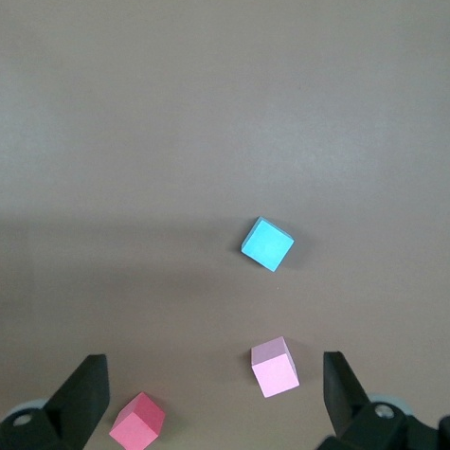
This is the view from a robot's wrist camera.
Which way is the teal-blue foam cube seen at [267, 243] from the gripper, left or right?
right
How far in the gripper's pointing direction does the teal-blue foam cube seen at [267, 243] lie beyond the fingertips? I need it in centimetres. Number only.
40
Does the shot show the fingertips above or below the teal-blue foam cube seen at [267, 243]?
below
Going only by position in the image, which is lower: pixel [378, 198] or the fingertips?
the fingertips
